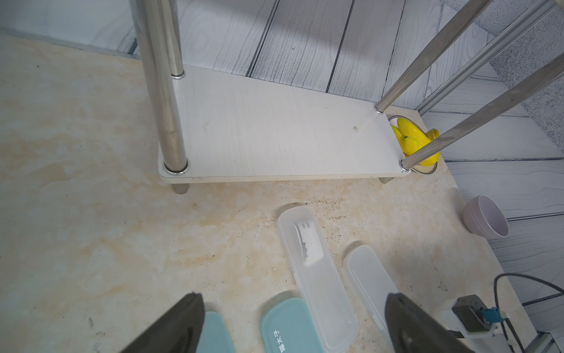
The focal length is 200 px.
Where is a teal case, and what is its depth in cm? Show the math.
Location: (288, 332)
Endpoints: (263, 340), (313, 323)
Size in the image = sqrt((313 - 263)^2 + (340 - 323)^2) = 53 px
Actual size: about 7.4 cm
Distance from the camera = focal length * actual size / size in the image = 200 * 7.4 / 53 = 27.9 cm
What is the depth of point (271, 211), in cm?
35.3
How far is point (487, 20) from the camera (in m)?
0.515
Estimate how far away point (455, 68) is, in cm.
63.6
